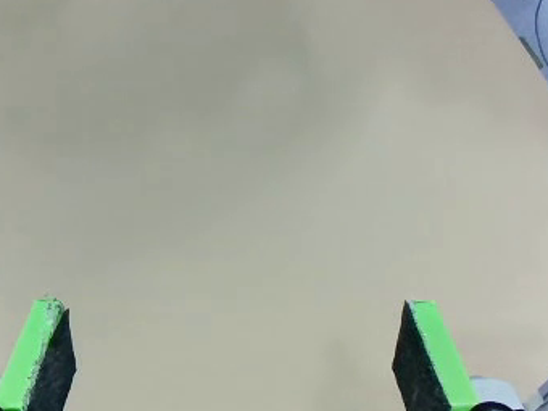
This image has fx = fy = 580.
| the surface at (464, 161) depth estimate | 48.5 cm |
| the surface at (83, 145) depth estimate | 42.6 cm |
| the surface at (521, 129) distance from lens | 50.4 cm |
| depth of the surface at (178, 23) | 46.1 cm |
